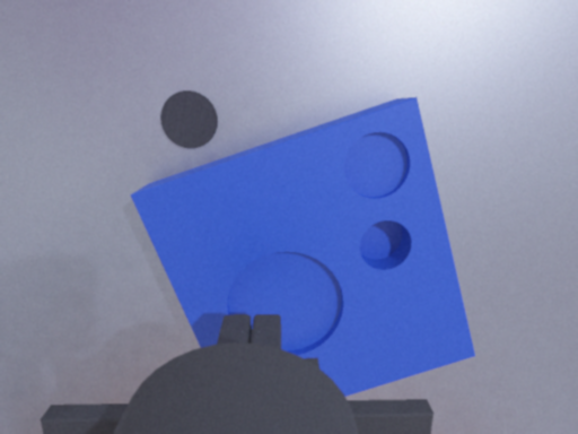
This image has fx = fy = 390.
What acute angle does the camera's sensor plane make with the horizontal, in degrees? 16°
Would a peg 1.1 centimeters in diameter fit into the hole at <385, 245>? yes
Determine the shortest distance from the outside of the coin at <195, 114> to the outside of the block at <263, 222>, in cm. 0.8 centimeters
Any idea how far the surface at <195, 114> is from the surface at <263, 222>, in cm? 5.8 centimeters
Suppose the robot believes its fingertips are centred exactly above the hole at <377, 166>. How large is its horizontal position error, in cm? 8.0 centimeters
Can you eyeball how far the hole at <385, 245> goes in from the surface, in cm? 1.3 centimeters
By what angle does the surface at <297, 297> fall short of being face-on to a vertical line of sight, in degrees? 0°
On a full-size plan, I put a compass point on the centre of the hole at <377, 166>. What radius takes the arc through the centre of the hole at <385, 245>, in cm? 3.6 centimeters
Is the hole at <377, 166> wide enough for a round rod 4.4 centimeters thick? no
